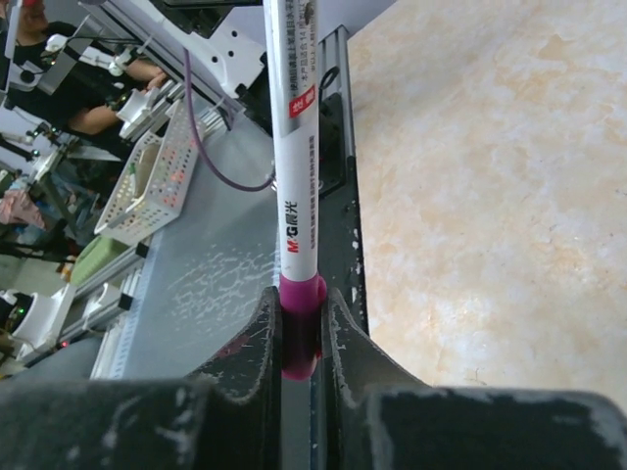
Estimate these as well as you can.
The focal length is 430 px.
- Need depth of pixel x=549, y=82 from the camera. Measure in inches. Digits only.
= 16
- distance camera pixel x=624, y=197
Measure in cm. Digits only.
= 30
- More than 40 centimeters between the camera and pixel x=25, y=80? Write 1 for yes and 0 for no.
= 1
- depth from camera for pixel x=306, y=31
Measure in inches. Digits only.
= 3
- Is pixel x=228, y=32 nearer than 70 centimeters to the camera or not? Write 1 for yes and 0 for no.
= 1
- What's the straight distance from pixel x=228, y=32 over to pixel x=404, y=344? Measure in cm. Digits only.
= 38
